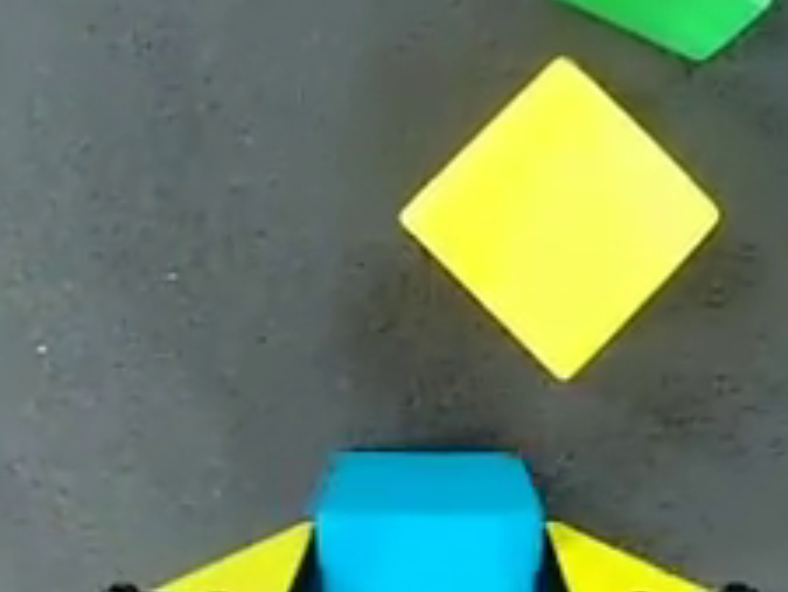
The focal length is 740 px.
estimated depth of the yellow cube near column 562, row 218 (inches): 3.5
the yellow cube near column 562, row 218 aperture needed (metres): 0.029
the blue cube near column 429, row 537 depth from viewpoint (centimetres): 8.9
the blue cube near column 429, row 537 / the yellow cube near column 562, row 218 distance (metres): 0.043
